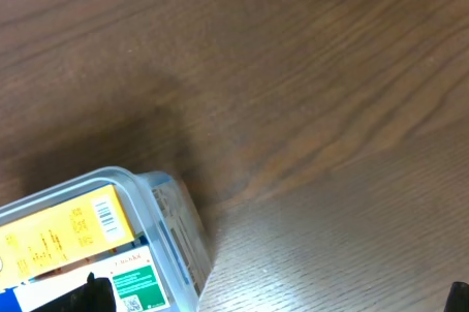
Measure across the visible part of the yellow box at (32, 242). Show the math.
Actual span ≈ 3.8 cm
Opposite edges: (23, 218), (44, 272)
Span in the image = sqrt((44 - 23)^2 + (272 - 218)^2) = 58 px
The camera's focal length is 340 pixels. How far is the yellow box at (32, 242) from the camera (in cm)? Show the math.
Distance from the camera = focal length * actual span / span in the image = 340 * 3.8 / 58 = 22.3 cm
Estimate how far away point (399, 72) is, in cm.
28.7
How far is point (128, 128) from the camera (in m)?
0.296
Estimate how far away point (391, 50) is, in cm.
28.4
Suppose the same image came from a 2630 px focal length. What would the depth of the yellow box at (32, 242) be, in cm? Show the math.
Distance from the camera = focal length * actual span / span in the image = 2630 * 3.8 / 58 = 172.3 cm
